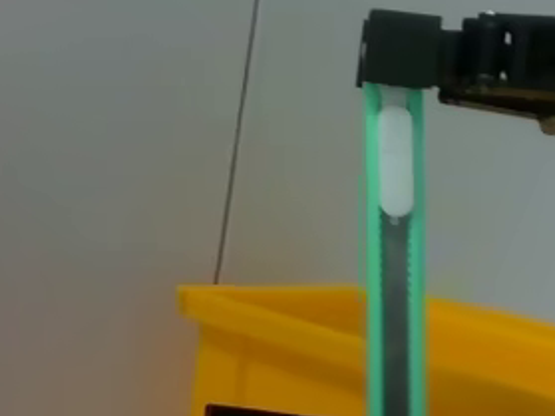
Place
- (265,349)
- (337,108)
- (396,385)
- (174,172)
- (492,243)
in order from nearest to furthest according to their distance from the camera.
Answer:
(396,385), (265,349), (174,172), (337,108), (492,243)

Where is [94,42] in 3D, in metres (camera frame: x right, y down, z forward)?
(-0.071, -0.064, 0.464)

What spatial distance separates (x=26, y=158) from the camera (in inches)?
17.76

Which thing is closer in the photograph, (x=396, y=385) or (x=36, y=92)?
(x=396, y=385)

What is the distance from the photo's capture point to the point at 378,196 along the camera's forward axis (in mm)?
296

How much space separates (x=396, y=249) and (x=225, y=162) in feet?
0.770

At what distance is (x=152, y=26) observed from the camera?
48.3cm

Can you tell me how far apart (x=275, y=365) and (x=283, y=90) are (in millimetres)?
148

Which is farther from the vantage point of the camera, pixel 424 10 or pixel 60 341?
pixel 424 10

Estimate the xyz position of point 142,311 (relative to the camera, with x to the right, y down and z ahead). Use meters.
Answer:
(-0.056, 0.043, 0.503)

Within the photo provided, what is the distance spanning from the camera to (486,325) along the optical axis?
53.0 centimetres

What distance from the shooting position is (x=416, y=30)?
296 mm

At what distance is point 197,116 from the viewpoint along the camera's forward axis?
508 millimetres

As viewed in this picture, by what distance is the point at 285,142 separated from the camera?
0.548 meters

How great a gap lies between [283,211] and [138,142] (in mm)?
94

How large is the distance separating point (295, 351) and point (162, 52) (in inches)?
5.40

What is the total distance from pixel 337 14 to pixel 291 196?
8.7 cm

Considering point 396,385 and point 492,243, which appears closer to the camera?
point 396,385

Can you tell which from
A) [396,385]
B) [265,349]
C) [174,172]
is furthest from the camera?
[174,172]

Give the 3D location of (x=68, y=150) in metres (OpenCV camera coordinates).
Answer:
(-0.081, -0.022, 0.464)

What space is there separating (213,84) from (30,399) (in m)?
0.150

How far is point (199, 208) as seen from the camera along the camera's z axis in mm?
517

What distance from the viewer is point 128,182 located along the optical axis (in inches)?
19.17
